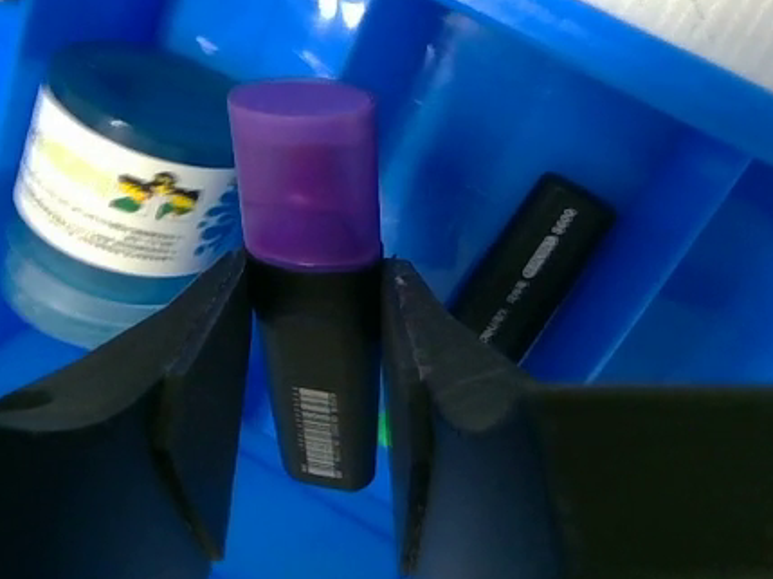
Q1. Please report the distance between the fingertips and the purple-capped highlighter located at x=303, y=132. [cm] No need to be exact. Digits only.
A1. 4

